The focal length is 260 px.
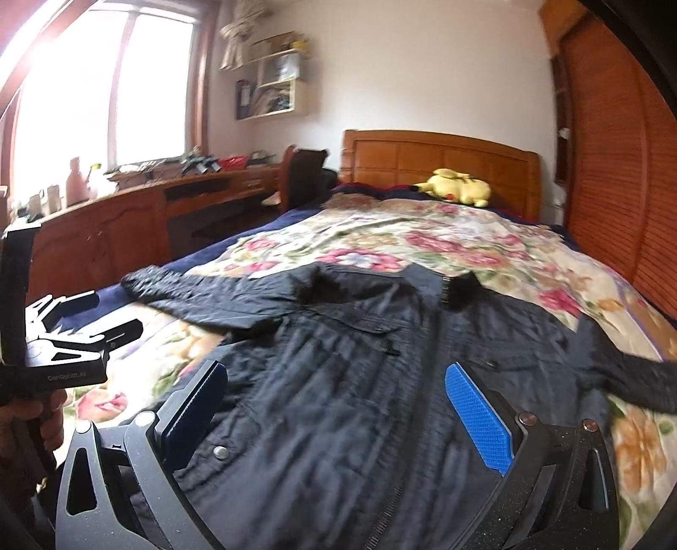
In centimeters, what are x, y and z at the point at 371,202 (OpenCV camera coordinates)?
(17.9, -44.1, 124.9)

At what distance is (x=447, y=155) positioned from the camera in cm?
152.8

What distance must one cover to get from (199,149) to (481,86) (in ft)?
6.641

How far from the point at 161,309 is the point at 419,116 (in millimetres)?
1935

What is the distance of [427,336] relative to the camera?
0.308m

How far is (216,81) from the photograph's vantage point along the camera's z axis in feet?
4.371

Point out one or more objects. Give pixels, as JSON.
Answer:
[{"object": "jacket", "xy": [360, 380]}]

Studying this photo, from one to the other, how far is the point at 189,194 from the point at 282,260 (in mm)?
945

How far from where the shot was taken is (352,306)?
37.9 cm

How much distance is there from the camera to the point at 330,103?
170.6cm

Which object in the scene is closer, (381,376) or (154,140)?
(381,376)

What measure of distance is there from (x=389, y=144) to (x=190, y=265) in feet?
5.399

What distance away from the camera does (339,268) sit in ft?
1.470

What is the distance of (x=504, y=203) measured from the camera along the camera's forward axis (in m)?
1.479

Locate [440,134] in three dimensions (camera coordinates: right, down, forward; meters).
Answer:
(0.730, -1.088, 1.494)

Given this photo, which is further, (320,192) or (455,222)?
(320,192)

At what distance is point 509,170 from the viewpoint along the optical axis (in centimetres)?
138.3
